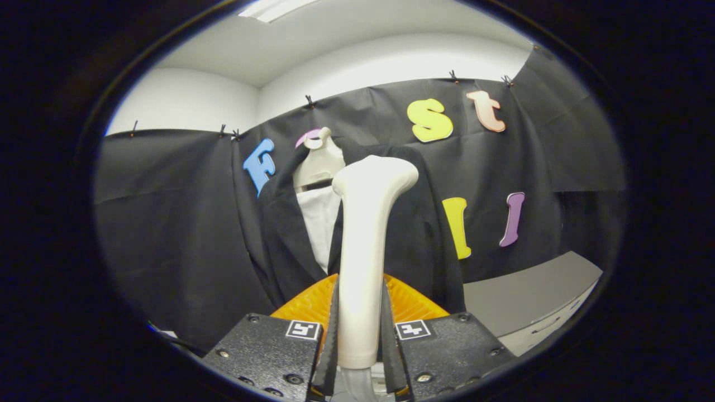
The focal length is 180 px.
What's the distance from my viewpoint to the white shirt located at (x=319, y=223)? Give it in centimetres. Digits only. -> 33.7
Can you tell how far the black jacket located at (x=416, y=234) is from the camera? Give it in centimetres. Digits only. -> 29.4
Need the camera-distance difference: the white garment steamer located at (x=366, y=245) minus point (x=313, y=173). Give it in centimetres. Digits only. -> -23.6
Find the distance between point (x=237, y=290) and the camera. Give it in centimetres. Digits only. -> 72.0
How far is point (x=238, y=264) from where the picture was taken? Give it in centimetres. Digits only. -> 80.5
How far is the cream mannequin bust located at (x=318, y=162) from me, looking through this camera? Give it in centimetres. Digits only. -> 35.8
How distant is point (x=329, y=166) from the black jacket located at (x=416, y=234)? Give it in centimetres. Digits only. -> 22.3
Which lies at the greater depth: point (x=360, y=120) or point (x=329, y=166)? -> point (x=360, y=120)
